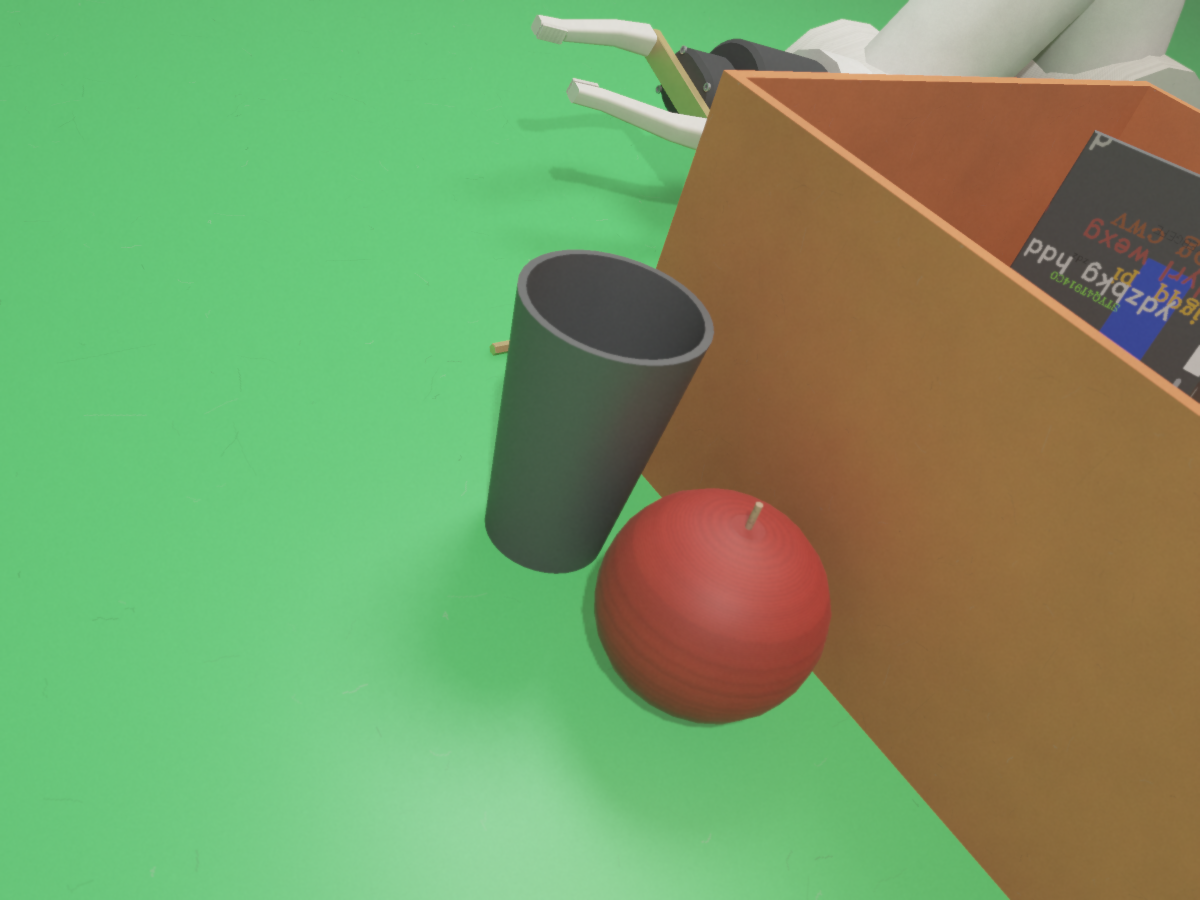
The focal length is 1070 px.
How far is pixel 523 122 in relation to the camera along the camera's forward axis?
73.5cm

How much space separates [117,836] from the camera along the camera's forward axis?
0.960 feet

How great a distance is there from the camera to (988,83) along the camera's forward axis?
475 mm

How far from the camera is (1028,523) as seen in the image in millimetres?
323

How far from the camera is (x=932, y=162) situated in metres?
0.490

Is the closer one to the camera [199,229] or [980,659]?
[980,659]

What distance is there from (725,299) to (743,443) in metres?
0.056

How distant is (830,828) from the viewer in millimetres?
357

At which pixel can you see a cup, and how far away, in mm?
(585,400), 351 mm

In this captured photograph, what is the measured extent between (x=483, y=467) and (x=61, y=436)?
160mm

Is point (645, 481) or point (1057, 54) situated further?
point (1057, 54)

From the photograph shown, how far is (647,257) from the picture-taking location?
2.075 feet

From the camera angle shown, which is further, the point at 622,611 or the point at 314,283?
the point at 314,283

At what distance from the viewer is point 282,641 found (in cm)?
35.6

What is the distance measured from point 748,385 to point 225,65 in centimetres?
45.5

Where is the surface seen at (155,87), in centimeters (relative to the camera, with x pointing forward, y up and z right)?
(63.2, 21.3, -26.2)

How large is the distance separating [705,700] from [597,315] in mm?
148

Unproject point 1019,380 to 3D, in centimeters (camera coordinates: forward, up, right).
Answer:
(31.6, 2.0, 12.4)
